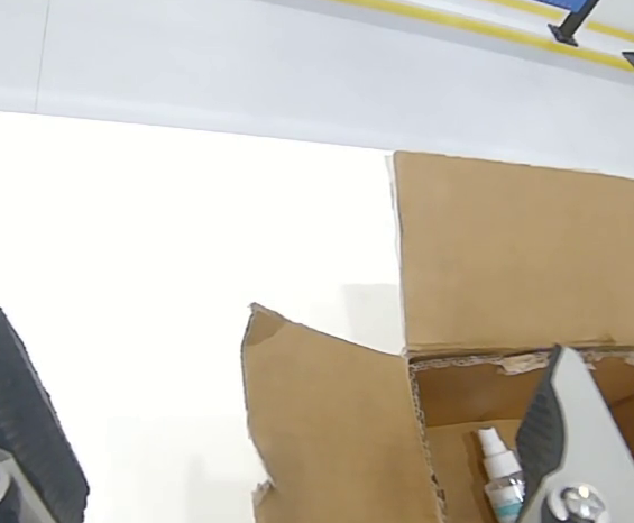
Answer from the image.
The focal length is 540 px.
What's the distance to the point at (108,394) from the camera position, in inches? ~15.3 inches
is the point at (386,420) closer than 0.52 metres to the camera Yes
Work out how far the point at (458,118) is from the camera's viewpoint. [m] ~2.183 metres
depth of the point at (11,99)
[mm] ~1534 millimetres
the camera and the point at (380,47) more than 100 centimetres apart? Yes
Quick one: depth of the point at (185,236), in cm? ~48.8 centimetres
